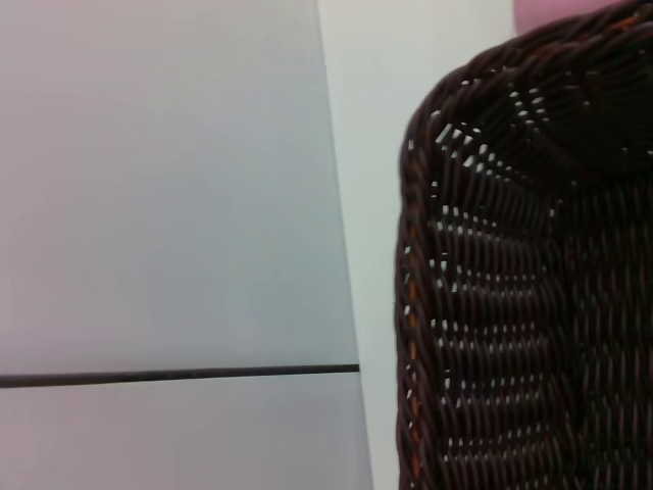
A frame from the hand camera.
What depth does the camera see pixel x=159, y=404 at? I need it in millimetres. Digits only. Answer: 283
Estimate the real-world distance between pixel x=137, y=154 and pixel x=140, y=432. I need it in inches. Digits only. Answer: 5.1
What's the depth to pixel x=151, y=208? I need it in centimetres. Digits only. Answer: 30.2
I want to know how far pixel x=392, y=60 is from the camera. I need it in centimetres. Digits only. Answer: 40.6
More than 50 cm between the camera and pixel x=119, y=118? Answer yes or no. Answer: no
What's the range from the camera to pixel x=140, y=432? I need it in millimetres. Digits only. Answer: 276
